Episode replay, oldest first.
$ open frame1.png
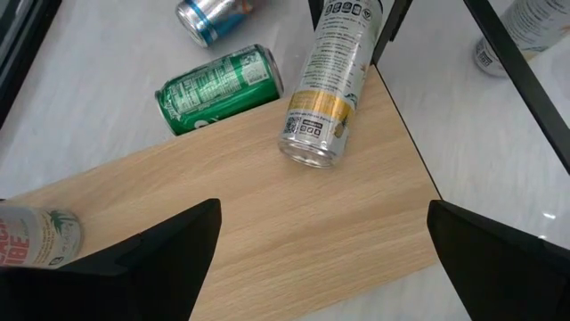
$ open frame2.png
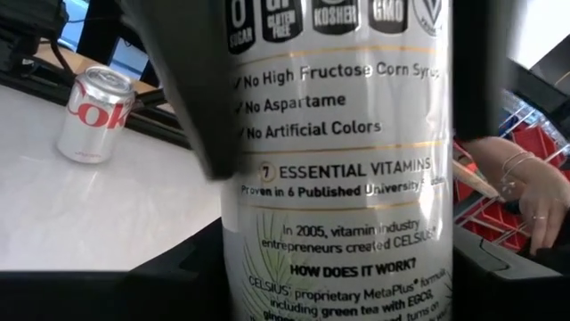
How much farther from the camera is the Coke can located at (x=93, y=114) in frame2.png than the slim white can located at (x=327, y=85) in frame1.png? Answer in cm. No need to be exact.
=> 11 centimeters
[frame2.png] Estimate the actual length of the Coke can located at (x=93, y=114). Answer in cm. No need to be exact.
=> 13 centimeters
